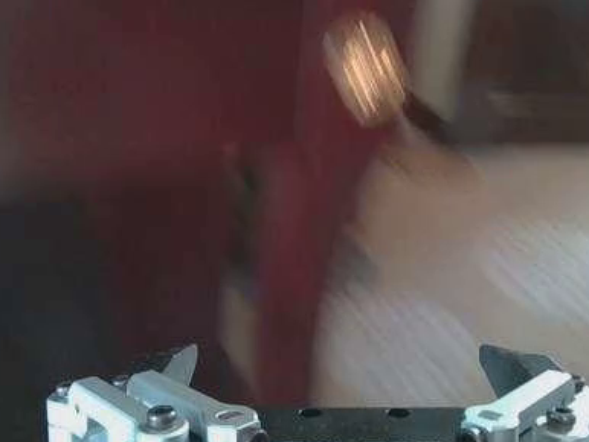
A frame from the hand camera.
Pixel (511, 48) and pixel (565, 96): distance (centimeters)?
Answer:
Approximately 28.6 cm.
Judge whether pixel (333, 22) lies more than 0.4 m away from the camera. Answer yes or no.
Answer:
no
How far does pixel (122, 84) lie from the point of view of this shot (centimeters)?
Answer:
I'd say 30.5 cm.
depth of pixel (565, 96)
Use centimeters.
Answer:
191.7 cm or so.
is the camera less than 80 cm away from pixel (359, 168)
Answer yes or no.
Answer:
yes
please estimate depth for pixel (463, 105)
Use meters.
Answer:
Close to 1.864 m.
